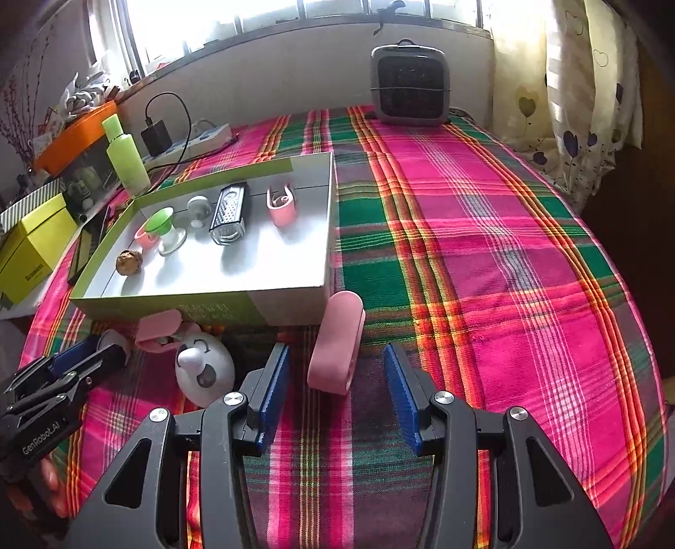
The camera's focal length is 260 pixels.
1. is the spot at pixel (337,161) more distant from the lens than the spot at pixel (439,335)
Answer yes or no.
Yes
2. Find the distance between the spot at pixel (449,368) and the camera.
~4.6 inches
3. which one closer to camera, the spot at pixel (422,94) or the spot at pixel (364,428)?
The spot at pixel (364,428)
4. Guess how far the spot at pixel (191,138) is from the lens.
~15.0 inches
5. How far does the spot at pixel (555,327) lie from the point of view of this shot?
~4.6 inches
6. In three-dimensional space, how far apart are the spot at pixel (439,335) and the spot at pixel (364,428)?
~2.5 inches
